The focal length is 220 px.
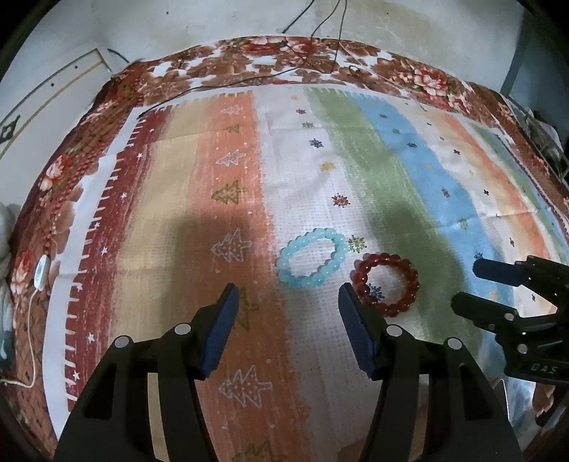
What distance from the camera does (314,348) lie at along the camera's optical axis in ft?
0.546

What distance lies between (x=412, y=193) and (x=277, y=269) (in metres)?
0.221

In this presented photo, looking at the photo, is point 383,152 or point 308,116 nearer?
point 383,152

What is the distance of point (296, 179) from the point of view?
270 mm

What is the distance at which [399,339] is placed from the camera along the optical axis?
6.8cm

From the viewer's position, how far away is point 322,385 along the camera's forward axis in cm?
14.8

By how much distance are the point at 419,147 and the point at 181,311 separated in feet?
1.508

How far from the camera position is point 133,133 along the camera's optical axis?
1.080 feet

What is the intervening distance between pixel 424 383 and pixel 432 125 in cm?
55.0

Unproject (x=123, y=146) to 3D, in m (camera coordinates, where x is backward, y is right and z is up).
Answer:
(-0.307, -0.318, 0.171)

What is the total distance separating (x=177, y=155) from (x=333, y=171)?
0.769 feet

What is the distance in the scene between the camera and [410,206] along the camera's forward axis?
0.261 m

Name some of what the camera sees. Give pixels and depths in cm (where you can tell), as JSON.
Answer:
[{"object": "striped cloth", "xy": [306, 355], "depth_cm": 16.2}, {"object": "light blue bracelet", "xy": [312, 257]}]

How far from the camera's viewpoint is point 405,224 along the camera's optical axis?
0.246 metres

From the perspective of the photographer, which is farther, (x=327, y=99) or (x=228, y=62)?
(x=228, y=62)

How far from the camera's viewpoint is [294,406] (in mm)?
135

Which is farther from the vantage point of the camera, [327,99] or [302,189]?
[327,99]

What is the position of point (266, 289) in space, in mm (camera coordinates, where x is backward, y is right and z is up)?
(-193, -19, -50)
